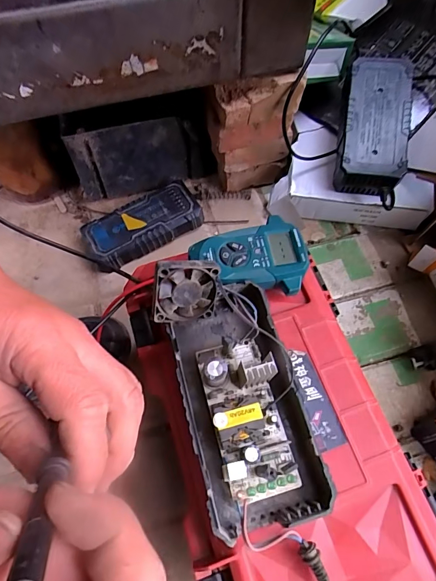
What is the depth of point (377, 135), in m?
0.49
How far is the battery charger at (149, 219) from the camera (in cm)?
56.8
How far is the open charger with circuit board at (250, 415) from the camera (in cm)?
27.8
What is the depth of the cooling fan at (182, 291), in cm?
28.9
